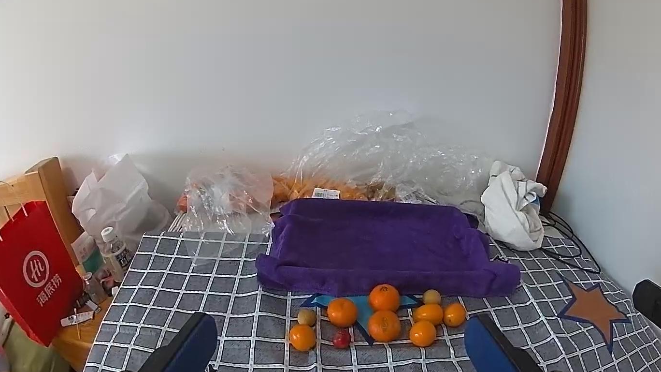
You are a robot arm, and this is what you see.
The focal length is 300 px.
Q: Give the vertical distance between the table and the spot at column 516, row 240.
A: 0.024 meters
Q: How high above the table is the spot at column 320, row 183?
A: 0.032 meters
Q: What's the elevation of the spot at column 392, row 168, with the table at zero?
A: 0.062 meters
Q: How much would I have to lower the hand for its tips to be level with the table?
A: 0.211 meters
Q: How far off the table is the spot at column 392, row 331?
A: 0.019 meters
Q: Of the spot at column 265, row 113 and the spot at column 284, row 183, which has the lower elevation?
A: the spot at column 284, row 183
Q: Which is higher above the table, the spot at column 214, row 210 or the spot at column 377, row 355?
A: the spot at column 214, row 210
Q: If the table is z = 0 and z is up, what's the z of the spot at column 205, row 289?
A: 0.000 meters
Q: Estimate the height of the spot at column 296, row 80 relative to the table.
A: 0.244 meters
